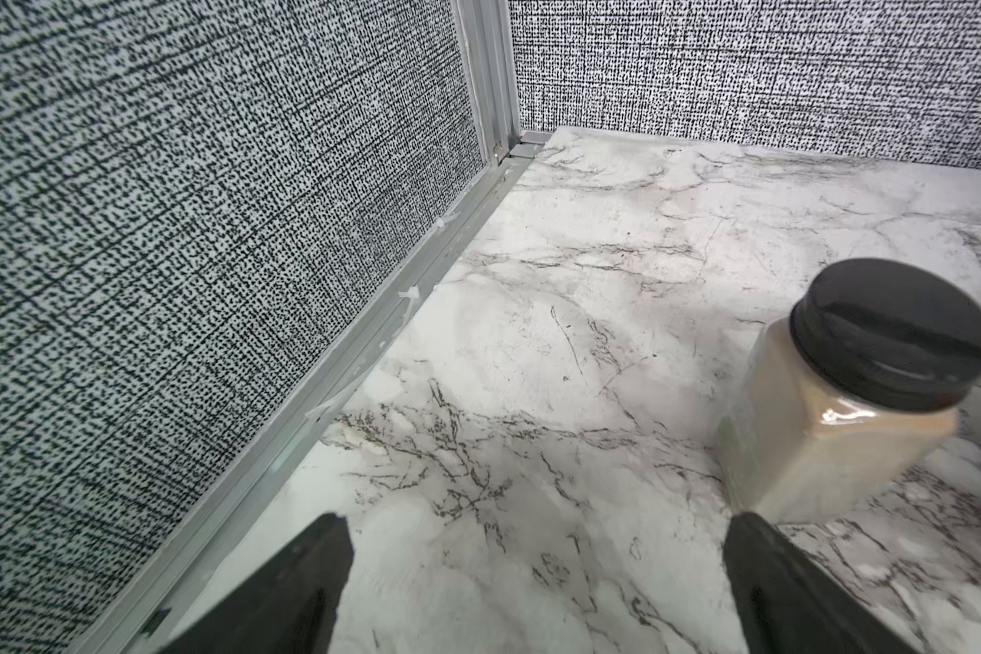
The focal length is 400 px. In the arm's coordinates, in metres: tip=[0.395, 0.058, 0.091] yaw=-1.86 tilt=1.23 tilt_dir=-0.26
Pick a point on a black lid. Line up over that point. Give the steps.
Black lid: at (858, 388)
Spot straight below the gripper: (546, 603)
Gap right in the picture ≈ 0.086 m
Gap up in the picture ≈ 0.028 m
Picture right, in the arm's axes = (cos(yaw), sin(yaw)) = (cos(-1.86), sin(-1.86)) = (-0.285, -0.958)
Picture up, in the arm's axes = (-sin(yaw), cos(yaw)) = (0.958, -0.285)
Move = gap right × picture right + gap up × picture up = 0.086 × (-0.285, -0.958) + 0.028 × (0.958, -0.285) = (0.002, -0.090) m
New position = tip + move = (0.395, 0.058) + (0.002, -0.090) = (0.397, -0.032) m
Distance to move = √(0.002² + (-0.090)²) = 0.090 m
Lined up already (within 0.02 m)? 0.090 ≥ 0.02, so no
